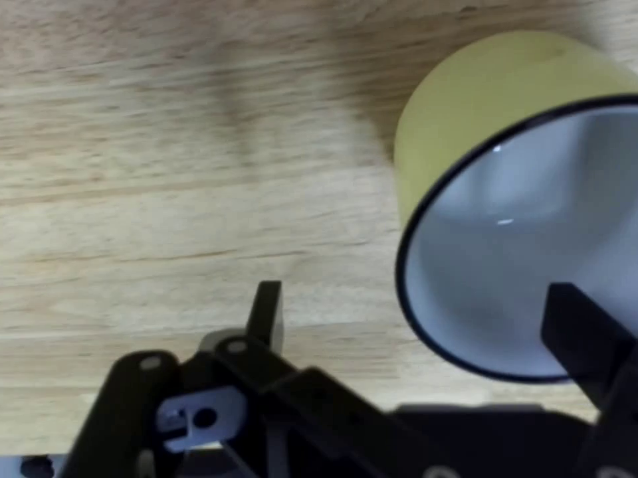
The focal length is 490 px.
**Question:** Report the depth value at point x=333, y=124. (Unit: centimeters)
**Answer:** 19.9

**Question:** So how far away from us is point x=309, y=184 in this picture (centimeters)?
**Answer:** 21.6

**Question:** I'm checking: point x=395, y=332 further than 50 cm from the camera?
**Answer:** no

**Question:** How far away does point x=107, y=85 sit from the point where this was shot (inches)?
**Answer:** 7.7

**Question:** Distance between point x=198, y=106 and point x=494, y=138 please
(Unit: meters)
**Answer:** 0.127

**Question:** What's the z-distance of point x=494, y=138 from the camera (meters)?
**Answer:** 0.113

